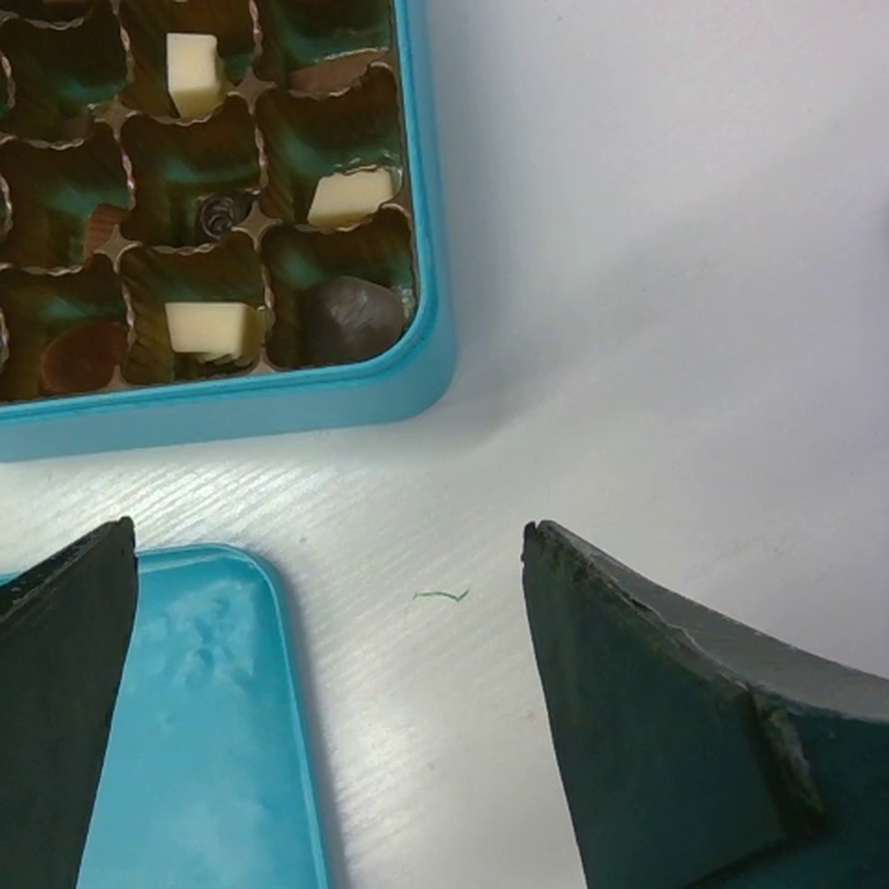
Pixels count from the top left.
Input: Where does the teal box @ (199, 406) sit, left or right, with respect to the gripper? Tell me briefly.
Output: Left!
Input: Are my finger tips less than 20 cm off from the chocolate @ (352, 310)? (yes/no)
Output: yes
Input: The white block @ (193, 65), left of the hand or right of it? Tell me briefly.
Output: Confirmed: left.
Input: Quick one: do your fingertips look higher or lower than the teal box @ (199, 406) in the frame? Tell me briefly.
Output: In the frame, the fingertips appear lower than the teal box @ (199, 406).
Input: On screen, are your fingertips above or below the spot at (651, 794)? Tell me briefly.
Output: In the image, the fingertips are above the spot at (651, 794).
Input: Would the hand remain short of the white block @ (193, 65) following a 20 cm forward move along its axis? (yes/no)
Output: no
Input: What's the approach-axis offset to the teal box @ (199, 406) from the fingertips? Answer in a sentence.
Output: That'd be 6.7 cm.
